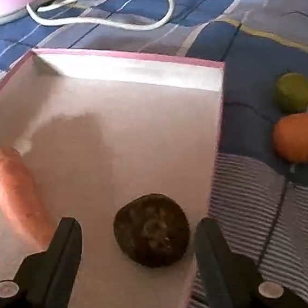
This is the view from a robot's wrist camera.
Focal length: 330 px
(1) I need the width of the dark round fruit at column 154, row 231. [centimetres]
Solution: 4.1
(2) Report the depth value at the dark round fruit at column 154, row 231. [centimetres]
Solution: 17.4
